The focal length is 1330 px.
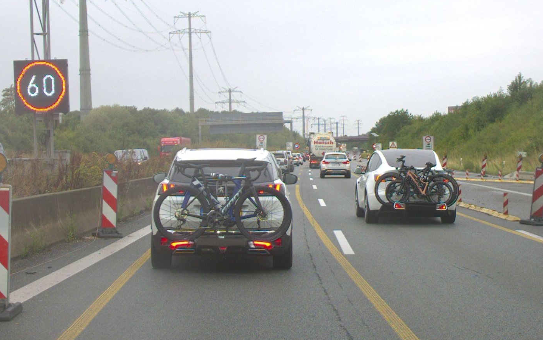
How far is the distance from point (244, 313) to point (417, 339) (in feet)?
7.26

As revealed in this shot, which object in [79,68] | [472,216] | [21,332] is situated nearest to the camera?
[21,332]

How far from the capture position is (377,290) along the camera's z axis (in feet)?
48.4

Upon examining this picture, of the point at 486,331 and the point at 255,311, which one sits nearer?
the point at 486,331

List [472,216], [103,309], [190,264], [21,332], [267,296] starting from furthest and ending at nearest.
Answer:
1. [472,216]
2. [190,264]
3. [267,296]
4. [103,309]
5. [21,332]

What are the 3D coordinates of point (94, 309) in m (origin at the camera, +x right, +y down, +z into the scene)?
(-1.70, 1.33, 12.79)

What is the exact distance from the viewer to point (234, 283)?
1558cm

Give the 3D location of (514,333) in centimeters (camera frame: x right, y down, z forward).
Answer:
(206, 138, 1135)

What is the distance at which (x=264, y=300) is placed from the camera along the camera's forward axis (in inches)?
537

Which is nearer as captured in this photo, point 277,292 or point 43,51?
point 277,292

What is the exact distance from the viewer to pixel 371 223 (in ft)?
92.9

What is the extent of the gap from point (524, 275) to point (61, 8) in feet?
46.6

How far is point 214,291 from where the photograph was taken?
14.5m

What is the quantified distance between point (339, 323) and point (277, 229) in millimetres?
4424

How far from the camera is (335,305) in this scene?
13.3 metres

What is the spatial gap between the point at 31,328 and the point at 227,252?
4591mm

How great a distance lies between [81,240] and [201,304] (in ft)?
30.1

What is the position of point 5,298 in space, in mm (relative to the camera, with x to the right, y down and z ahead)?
(-2422, 1161, 12062)

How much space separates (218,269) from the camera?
15.6m

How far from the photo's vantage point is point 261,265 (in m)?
15.6

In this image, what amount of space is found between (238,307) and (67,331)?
2.16m

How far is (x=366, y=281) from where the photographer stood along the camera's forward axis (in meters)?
15.8
